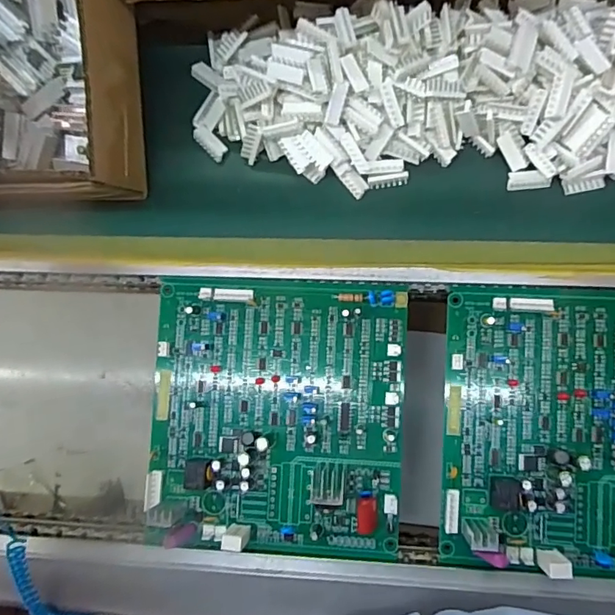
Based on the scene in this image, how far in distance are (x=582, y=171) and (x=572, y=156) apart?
1.2cm

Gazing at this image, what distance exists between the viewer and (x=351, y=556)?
32.1 centimetres

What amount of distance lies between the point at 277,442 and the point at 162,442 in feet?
0.275

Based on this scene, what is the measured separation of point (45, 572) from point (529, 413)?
1.136ft

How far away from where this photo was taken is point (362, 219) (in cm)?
35.4

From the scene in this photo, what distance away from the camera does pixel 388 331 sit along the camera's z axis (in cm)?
33.5

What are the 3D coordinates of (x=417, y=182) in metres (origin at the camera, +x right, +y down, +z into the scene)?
(0.077, -0.086, 0.341)

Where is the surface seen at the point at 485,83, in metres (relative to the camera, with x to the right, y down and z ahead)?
(0.117, -0.145, 0.321)

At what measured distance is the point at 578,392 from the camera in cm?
31.3

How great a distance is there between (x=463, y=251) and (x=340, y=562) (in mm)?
231

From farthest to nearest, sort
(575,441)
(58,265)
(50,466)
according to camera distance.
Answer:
(50,466) > (58,265) > (575,441)

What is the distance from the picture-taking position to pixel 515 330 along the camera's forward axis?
1.061 feet

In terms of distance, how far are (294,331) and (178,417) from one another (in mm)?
104

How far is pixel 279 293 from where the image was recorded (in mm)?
349

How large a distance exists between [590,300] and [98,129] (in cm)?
33.0

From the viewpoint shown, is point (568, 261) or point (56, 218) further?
point (56, 218)

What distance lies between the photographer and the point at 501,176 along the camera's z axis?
0.332 meters

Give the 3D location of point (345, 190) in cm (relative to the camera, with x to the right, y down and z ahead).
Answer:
(2.8, -8.2, 34.6)

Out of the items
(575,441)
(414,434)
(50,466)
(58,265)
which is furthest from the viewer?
(50,466)

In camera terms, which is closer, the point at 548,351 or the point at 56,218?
the point at 548,351

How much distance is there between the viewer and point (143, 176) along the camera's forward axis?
1.156 feet

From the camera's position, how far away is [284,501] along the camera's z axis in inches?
13.03
